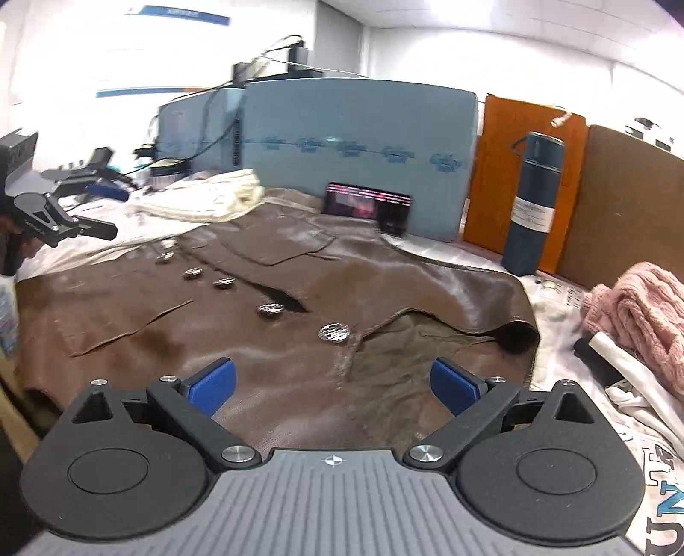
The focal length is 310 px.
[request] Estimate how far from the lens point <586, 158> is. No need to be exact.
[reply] 36 cm
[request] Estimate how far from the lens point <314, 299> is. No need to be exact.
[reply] 29 cm
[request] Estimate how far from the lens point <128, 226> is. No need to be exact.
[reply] 46 cm
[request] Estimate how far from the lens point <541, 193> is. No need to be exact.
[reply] 38 cm
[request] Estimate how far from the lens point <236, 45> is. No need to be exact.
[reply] 219 cm
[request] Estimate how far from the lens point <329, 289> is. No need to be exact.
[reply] 30 cm
